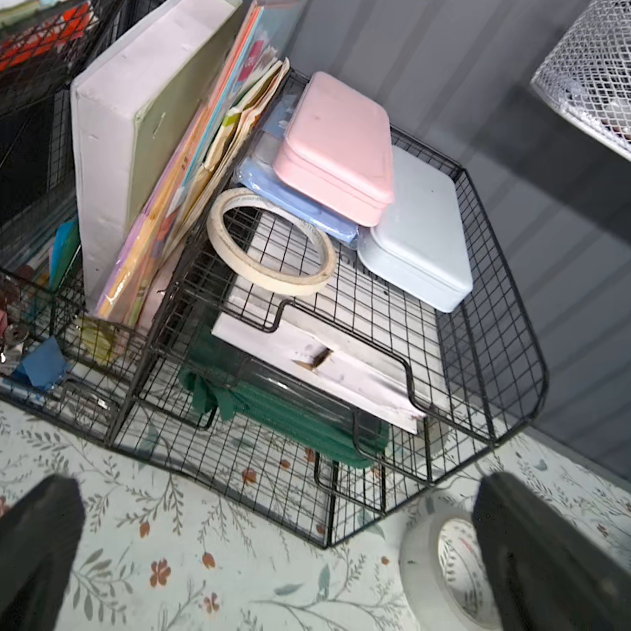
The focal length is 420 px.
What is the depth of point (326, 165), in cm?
28.1
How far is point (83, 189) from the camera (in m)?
0.302
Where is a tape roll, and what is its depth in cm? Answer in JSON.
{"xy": [287, 284], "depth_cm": 25.7}
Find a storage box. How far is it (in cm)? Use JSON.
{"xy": [333, 161], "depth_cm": 28.2}
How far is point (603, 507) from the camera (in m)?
0.556
